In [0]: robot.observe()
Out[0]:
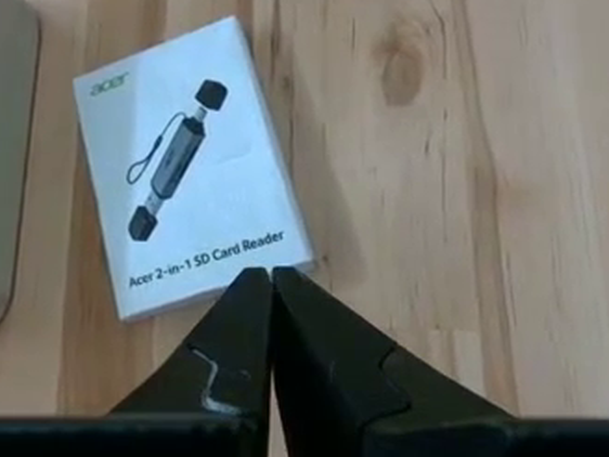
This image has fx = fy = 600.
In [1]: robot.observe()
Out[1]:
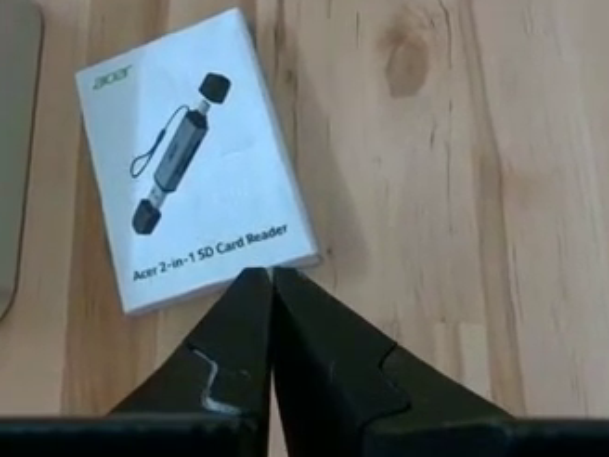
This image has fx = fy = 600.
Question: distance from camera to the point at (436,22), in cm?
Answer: 26.7 centimetres

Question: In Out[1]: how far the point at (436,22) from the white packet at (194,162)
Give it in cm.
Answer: 12.3 centimetres

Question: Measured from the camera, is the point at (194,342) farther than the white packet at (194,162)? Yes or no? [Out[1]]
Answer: No

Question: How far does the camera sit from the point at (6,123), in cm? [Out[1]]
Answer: 26.0 centimetres

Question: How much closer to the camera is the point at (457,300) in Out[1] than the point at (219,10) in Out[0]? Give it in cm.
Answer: 4.2 centimetres

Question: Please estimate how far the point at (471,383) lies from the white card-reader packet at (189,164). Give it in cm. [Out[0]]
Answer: 14.1 centimetres

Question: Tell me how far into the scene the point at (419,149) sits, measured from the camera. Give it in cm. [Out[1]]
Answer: 25.8 centimetres

